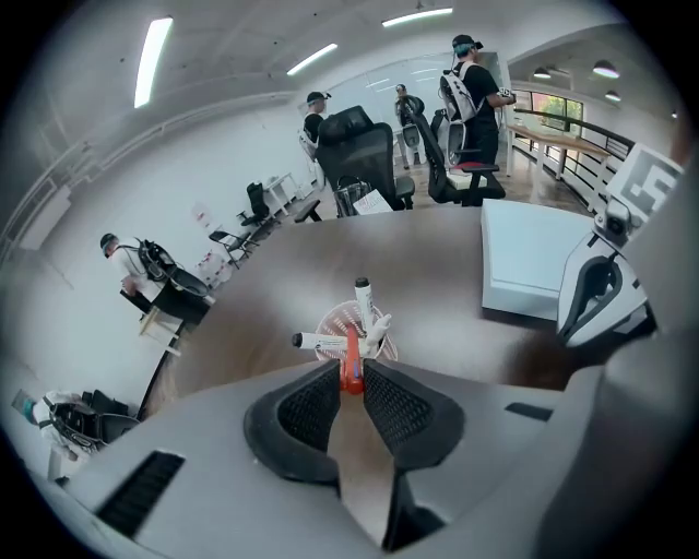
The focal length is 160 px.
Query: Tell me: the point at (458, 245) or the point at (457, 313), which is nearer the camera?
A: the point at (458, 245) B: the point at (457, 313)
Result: B: the point at (457, 313)
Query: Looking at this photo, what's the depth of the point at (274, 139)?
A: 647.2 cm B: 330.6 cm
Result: B: 330.6 cm
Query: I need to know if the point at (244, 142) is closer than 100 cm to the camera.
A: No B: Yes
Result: A: No
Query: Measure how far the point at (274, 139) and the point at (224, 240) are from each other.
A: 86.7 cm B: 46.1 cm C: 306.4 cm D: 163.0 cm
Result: C: 306.4 cm
